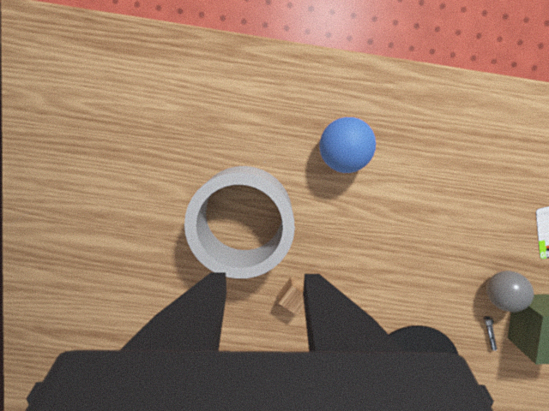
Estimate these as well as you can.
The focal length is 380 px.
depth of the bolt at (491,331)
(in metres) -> 0.400
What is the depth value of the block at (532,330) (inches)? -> 14.5
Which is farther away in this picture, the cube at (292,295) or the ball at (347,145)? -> cube
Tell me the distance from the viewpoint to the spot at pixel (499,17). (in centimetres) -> 106.0
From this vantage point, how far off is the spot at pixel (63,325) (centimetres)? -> 40.7
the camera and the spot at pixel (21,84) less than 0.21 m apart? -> no
